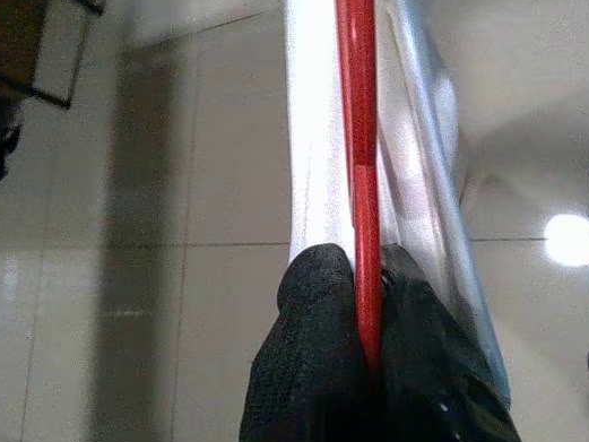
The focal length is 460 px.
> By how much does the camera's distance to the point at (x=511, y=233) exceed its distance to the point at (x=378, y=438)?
695mm
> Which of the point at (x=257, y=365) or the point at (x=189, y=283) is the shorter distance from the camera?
the point at (x=257, y=365)
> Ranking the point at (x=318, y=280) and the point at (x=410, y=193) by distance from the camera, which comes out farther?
the point at (x=410, y=193)
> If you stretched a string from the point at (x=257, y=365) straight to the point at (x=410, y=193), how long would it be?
59mm
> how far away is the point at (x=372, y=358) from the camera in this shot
63mm
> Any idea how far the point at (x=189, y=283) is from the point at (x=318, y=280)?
1032mm
